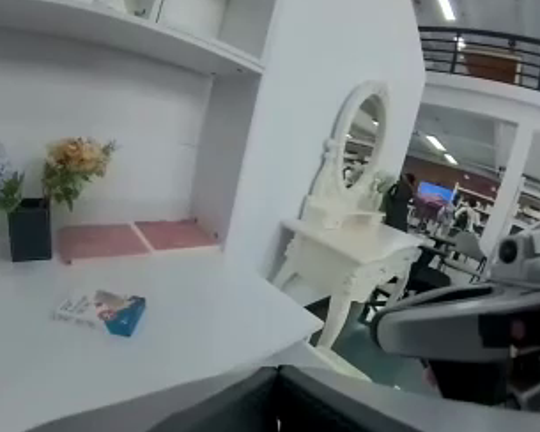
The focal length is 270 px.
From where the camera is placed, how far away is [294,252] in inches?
50.80

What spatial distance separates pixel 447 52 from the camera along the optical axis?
355.5 centimetres

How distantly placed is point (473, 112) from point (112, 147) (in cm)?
456.9

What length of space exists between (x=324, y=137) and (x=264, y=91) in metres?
0.71

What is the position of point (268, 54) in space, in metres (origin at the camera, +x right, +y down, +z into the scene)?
(-0.006, -0.427, 0.655)

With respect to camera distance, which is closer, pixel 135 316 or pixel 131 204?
pixel 135 316

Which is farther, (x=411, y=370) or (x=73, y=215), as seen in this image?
(x=411, y=370)

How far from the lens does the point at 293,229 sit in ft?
4.22

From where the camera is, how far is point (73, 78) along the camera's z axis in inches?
22.19

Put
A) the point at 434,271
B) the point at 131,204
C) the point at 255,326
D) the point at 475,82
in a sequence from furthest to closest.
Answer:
the point at 475,82 → the point at 434,271 → the point at 131,204 → the point at 255,326

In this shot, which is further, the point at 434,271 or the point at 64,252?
the point at 434,271

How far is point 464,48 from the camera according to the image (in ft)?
11.26

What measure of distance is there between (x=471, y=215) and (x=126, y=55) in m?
5.32

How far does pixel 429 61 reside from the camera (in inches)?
150.29

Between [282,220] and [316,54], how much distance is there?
0.79 meters

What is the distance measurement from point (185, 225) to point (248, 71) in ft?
1.67

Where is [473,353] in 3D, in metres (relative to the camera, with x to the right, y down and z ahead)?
(0.108, 0.071, 0.109)

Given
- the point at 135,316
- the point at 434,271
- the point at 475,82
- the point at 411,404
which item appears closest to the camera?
the point at 411,404

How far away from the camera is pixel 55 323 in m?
0.34

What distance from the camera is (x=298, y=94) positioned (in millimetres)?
1121

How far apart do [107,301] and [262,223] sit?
2.822ft

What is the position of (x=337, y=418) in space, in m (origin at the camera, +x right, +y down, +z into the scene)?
(0.020, 0.061, 0.066)

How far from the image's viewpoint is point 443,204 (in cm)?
446.4
